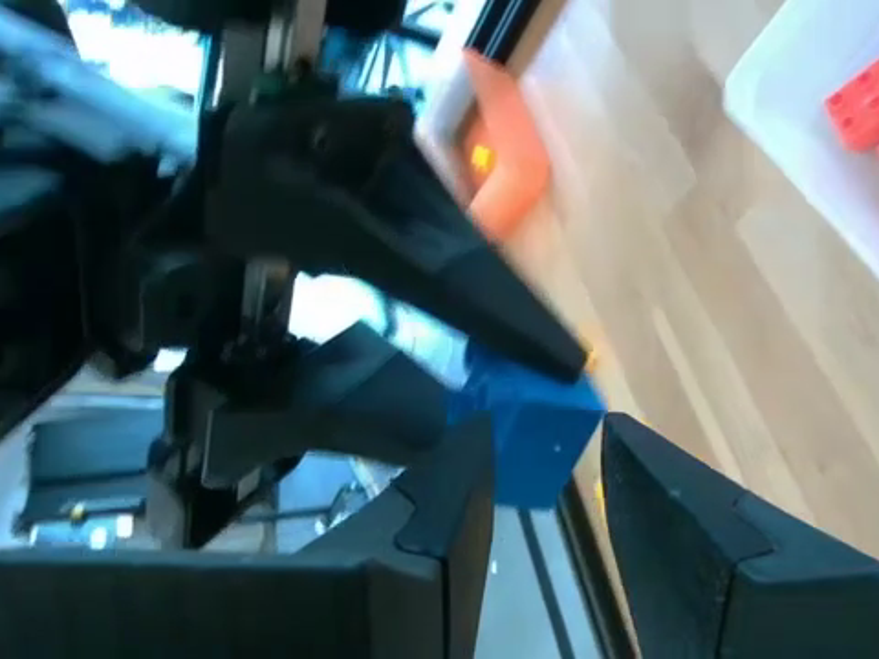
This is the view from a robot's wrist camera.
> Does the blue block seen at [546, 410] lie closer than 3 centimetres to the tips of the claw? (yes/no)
yes
